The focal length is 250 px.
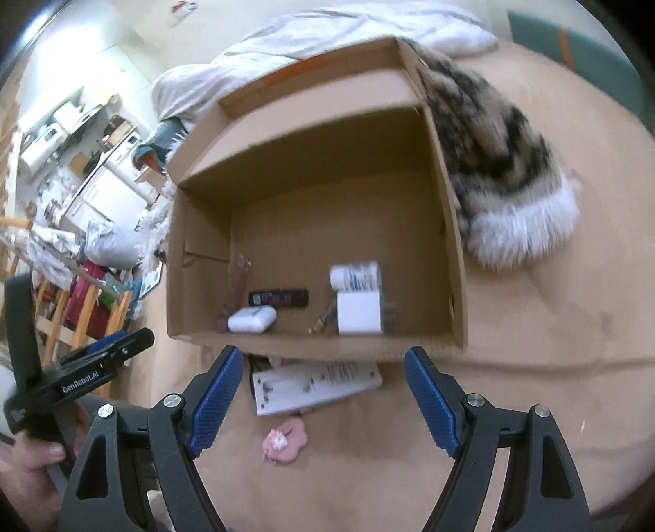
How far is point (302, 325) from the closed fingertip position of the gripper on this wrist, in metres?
0.153

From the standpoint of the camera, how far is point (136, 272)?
1561 millimetres

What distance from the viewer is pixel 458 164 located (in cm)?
23.9

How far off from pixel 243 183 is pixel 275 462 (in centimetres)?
31.1

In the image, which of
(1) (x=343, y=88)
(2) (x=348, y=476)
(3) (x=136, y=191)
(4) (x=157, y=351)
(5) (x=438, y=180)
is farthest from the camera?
(3) (x=136, y=191)

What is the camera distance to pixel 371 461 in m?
0.183

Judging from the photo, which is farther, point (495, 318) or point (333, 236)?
point (333, 236)

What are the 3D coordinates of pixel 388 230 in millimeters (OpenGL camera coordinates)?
(64, 56, -252)

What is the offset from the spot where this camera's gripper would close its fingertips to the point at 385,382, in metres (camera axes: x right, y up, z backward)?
(0.054, -0.054, -0.086)

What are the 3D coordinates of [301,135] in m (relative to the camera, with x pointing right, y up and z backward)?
(-0.021, 0.128, -0.189)

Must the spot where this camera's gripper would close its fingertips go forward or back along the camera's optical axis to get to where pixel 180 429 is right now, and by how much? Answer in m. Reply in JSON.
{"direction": "back", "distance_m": 0.068}

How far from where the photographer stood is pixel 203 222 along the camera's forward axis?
29.0cm

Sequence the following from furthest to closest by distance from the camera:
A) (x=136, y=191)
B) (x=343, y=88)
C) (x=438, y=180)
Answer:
(x=136, y=191), (x=343, y=88), (x=438, y=180)

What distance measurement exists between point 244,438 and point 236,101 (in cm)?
46.6

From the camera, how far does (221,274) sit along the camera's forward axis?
318 mm

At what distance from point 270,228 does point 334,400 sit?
0.708 ft

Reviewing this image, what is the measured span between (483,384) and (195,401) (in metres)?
0.218

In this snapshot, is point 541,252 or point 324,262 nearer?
point 541,252

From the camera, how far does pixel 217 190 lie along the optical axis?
27.5 centimetres

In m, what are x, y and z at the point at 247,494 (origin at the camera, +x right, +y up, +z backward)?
(-0.088, -0.235, -0.198)

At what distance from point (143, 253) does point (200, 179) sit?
0.306 m

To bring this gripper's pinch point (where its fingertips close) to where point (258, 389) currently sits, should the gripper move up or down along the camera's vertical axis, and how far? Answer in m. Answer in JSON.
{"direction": "down", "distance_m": 0.068}

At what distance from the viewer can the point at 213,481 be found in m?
0.215

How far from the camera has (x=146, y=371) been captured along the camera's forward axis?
3.398 ft

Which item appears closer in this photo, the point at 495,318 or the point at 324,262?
the point at 495,318

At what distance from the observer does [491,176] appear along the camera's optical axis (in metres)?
0.229

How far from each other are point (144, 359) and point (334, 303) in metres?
1.363
